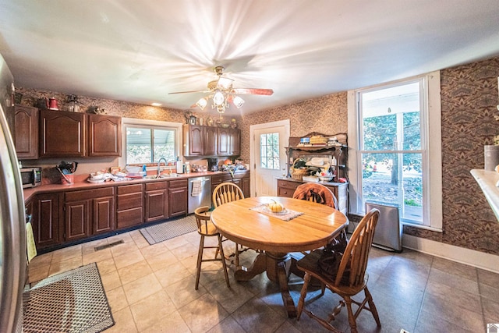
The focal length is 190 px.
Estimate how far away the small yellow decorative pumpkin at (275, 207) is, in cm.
199.2
